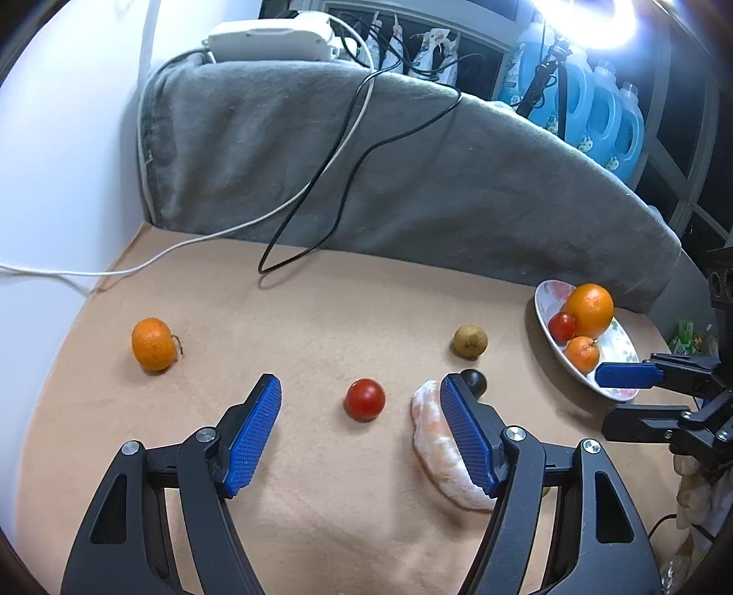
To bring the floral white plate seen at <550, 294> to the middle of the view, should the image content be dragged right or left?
Left.
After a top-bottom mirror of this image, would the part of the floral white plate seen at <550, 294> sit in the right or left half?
Right.
